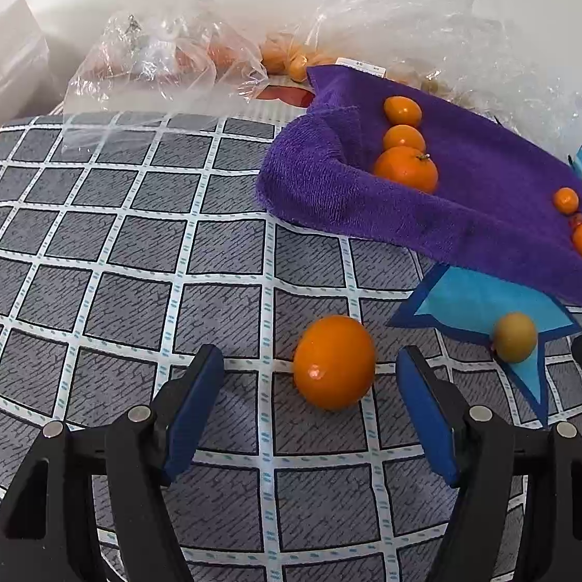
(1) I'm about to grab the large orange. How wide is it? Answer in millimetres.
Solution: 30
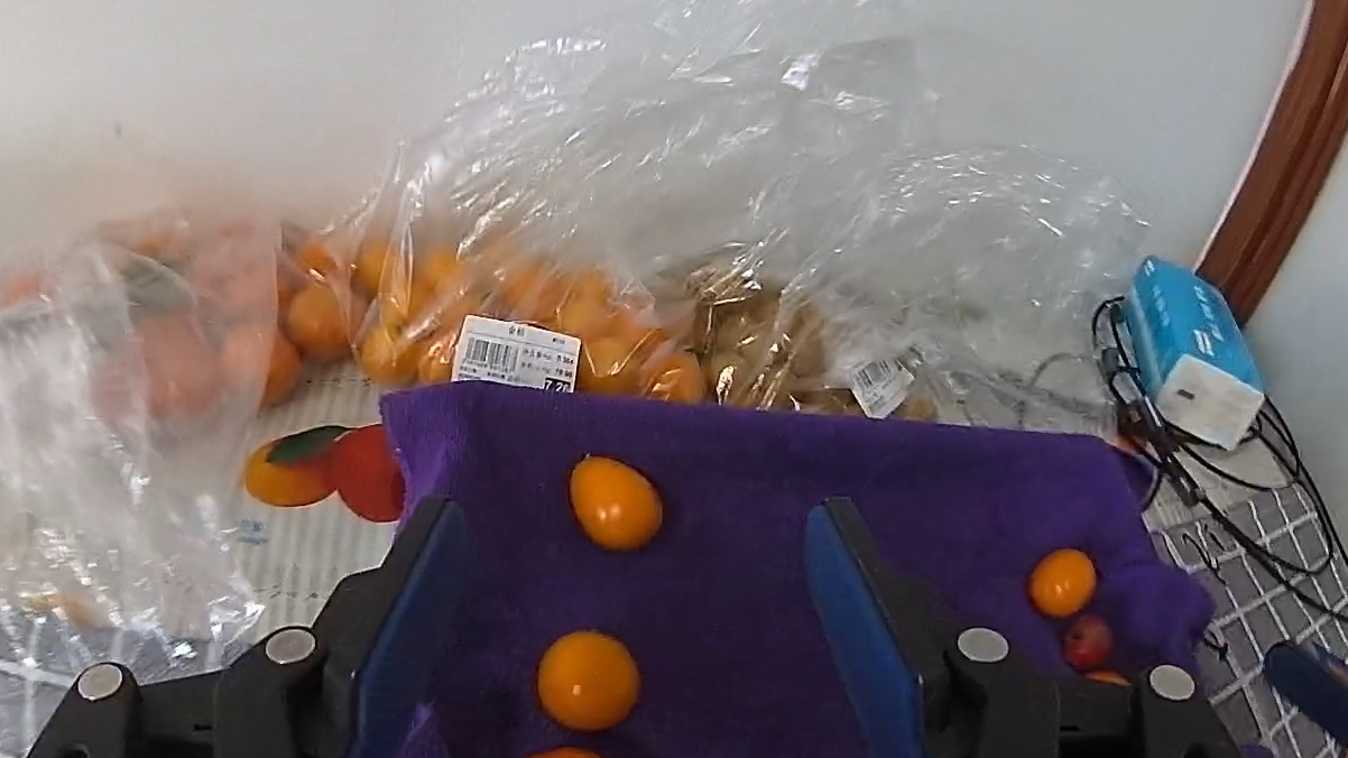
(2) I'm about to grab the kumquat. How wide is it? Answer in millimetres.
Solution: 41
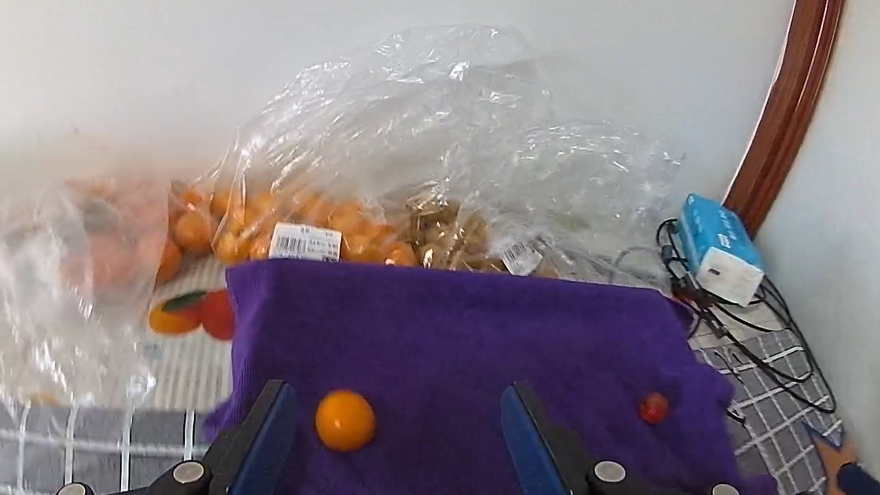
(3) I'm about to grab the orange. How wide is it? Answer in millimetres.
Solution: 35
